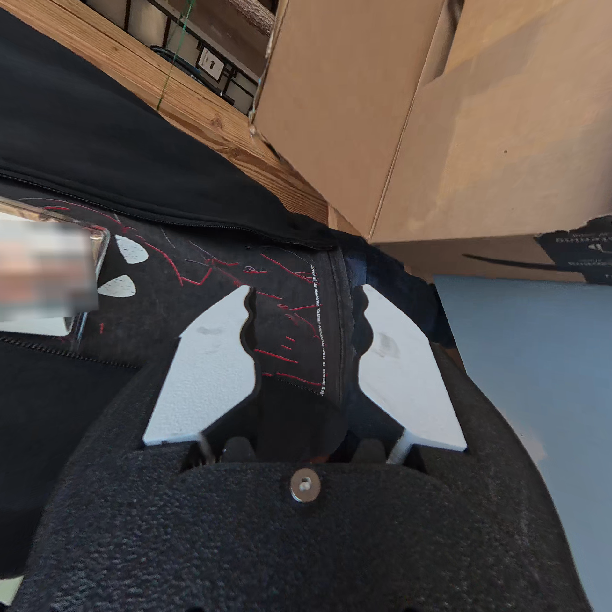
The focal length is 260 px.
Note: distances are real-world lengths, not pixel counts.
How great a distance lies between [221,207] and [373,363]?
0.781 feet

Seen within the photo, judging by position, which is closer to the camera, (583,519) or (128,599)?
(128,599)

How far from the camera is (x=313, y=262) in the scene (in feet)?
1.031

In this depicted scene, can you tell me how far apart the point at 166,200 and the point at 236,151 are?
815 mm

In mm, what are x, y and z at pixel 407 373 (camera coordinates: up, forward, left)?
(-21, 79, -31)

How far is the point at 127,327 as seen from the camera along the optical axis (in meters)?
0.169

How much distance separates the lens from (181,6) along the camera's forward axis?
2.883 metres

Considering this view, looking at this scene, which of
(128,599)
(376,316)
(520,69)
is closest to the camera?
(128,599)

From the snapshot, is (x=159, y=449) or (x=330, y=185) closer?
(x=159, y=449)

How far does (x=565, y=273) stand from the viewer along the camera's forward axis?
0.621ft

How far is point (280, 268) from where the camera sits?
10.88 inches

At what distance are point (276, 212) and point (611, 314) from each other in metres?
0.345

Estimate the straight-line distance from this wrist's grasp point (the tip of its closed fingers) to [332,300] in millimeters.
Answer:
171

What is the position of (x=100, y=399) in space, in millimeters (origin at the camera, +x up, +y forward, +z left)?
(-54, 150, 120)

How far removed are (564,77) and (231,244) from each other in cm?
25.1

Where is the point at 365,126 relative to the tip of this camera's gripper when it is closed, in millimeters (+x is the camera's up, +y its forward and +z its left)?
(142, 72, -51)

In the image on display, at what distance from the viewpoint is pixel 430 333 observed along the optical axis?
1.372ft

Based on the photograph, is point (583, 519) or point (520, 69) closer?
point (520, 69)

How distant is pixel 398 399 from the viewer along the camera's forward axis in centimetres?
7.1

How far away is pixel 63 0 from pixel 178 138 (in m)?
0.891

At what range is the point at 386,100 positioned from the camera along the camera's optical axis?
0.724 ft

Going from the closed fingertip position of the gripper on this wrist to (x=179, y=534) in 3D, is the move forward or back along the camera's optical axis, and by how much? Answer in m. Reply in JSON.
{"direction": "back", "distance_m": 0.101}

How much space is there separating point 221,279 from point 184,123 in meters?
0.867

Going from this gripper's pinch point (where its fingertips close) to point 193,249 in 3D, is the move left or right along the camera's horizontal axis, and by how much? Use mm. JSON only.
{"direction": "left", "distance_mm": 97}

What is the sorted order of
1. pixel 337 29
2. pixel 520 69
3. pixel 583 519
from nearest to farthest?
pixel 520 69
pixel 337 29
pixel 583 519

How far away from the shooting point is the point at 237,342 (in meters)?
0.090

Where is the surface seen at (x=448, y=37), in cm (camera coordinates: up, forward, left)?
(30.2, 28.9, -16.1)
